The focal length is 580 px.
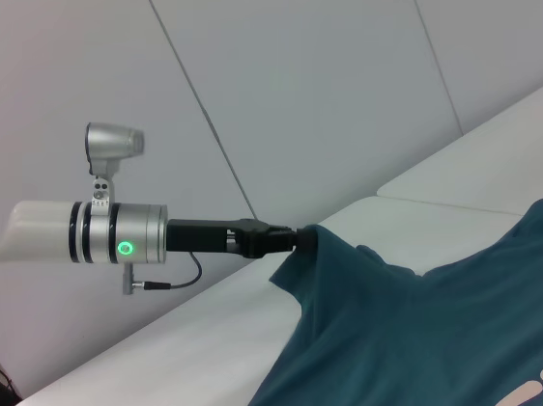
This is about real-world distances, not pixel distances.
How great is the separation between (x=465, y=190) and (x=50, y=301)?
55.3cm

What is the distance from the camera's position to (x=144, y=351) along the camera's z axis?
0.728 m

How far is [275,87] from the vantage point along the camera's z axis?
842 mm

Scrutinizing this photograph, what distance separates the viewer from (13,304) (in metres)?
0.752

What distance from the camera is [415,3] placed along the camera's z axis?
904mm

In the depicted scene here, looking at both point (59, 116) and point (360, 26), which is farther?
point (360, 26)

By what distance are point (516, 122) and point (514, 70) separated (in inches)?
5.78

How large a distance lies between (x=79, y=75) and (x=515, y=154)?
57.1 centimetres

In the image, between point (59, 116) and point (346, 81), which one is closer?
point (59, 116)

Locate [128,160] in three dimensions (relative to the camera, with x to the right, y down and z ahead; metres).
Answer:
(-0.190, -0.056, 0.777)

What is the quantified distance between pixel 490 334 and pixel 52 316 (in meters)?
0.561

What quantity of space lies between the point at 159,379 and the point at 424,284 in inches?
11.81

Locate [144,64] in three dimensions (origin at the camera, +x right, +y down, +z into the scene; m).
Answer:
(-0.165, -0.181, 0.765)

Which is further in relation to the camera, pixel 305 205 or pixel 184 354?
pixel 305 205

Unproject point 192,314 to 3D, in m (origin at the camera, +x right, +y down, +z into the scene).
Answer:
(-0.103, 0.147, 0.767)

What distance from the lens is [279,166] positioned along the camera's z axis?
86.7cm

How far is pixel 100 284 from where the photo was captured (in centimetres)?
79.3

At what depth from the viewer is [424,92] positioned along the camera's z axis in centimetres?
93.7

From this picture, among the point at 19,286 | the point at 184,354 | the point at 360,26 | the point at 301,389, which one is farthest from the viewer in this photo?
the point at 360,26

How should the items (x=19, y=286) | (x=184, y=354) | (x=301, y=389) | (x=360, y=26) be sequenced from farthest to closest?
(x=360, y=26), (x=19, y=286), (x=184, y=354), (x=301, y=389)

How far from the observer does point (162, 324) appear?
0.785 metres

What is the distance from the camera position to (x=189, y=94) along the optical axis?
2.609 ft

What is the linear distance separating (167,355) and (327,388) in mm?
271
